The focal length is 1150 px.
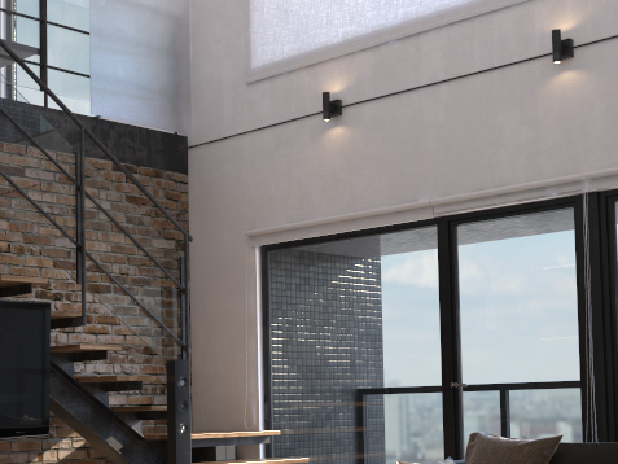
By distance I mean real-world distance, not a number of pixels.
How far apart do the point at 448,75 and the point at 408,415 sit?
2115 mm

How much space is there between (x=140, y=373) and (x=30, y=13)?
2584 mm

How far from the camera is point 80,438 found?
7668 mm

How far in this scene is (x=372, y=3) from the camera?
300 inches

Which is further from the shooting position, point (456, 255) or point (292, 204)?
point (292, 204)

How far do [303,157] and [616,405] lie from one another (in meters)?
2.80

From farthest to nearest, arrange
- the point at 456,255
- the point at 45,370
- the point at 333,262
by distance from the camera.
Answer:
the point at 333,262 → the point at 456,255 → the point at 45,370

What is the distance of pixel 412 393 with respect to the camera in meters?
7.17

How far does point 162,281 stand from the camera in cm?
712

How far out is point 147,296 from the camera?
7.01m

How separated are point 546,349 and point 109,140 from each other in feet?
11.3

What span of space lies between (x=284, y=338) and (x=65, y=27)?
2.64 metres

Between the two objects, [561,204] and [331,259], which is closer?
[561,204]

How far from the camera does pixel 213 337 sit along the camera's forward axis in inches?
329

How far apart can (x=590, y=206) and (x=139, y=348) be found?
3.39m

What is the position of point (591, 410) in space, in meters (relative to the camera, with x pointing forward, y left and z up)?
(6.29, -1.56, -0.98)

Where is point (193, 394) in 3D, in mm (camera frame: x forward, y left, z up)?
(8442, 856, -1205)

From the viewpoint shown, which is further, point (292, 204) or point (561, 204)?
point (292, 204)

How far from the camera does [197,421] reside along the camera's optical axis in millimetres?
8383

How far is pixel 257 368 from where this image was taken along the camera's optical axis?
26.3ft

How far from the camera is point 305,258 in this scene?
790cm

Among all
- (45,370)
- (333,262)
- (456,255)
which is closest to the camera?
(45,370)

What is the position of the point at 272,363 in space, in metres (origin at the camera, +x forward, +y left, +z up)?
(8.01, 0.26, -0.92)
